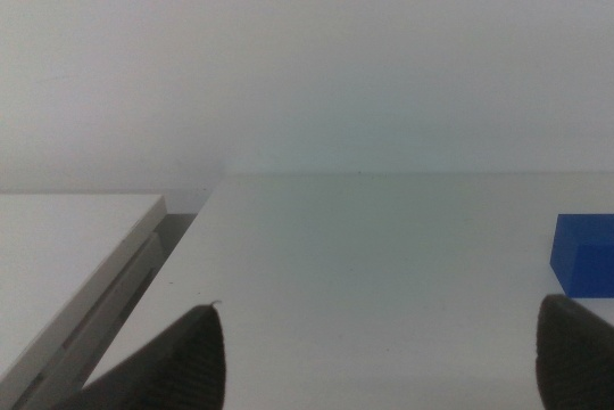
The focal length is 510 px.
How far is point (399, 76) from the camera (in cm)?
59.0
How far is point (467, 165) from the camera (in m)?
0.64
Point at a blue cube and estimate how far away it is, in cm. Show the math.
Pixel: (597, 244)
Endpoints: (596, 214), (596, 296)
Size in the image = 296 − 214 = 82 px
Physical size ≈ 6.7 cm
Distance from the camera = focal length × physical size ÷ size in the image = 510 × 6.7 ÷ 82 = 41.7 cm
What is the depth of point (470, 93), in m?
0.60
